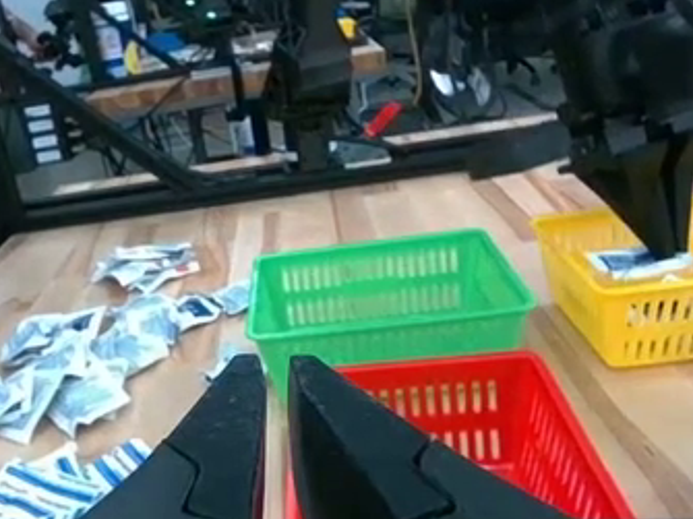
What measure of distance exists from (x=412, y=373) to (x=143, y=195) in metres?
0.517

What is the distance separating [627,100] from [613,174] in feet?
0.146

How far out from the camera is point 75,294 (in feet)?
1.823

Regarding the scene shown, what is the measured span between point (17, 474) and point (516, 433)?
24.8 cm

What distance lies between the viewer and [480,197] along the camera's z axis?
2.221 feet

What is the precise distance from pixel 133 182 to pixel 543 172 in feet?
1.505

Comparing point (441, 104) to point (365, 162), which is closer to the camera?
point (365, 162)

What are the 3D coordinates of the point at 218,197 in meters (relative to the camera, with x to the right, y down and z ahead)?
(-0.144, -0.069, 0.741)

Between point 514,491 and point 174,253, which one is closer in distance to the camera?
point 514,491

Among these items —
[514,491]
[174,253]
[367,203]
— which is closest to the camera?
[514,491]

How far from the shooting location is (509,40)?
3813 mm

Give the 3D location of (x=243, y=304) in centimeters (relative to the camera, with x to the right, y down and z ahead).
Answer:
(-8.0, 3.5, 50.8)

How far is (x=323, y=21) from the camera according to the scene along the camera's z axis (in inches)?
26.28

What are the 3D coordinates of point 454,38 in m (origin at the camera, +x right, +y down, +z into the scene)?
(0.546, -1.165, 3.734)

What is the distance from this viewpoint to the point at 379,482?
68 mm

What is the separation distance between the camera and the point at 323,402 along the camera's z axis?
3.45 inches

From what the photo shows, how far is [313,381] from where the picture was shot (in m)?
0.095

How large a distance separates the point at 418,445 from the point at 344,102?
682 millimetres

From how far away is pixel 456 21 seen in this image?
12.217 ft

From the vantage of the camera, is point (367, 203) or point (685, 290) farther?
point (367, 203)

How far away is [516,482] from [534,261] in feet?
0.824

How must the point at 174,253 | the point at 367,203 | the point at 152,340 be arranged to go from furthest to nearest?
the point at 367,203, the point at 174,253, the point at 152,340

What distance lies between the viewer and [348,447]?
0.251ft
